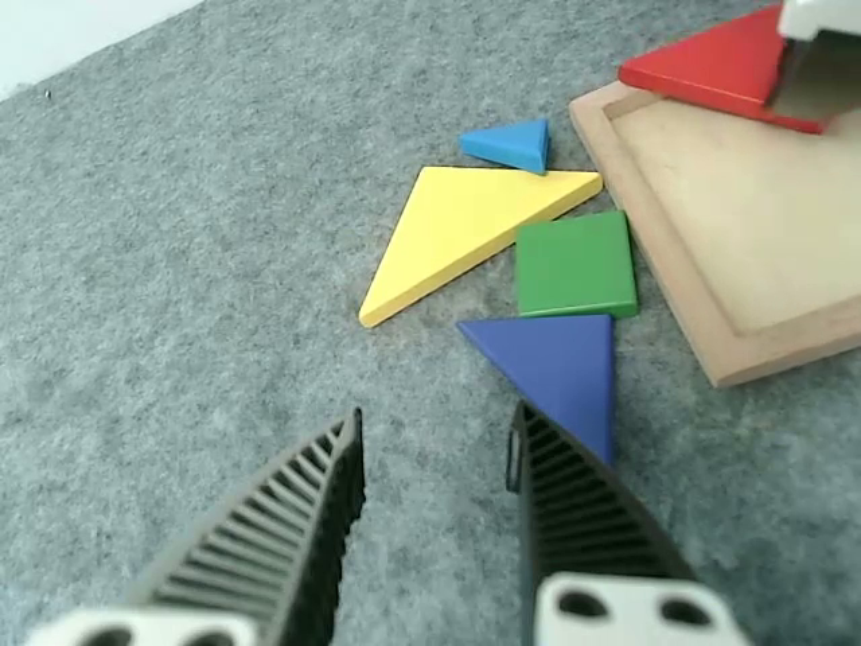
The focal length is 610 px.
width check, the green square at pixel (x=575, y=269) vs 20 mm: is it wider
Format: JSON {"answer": true}
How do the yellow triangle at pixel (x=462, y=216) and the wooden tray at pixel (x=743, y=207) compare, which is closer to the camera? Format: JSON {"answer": "wooden tray"}
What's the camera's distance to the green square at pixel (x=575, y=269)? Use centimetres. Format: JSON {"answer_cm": 17.8}
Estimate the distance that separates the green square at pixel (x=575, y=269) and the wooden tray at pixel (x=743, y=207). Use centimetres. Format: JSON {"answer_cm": 5.0}
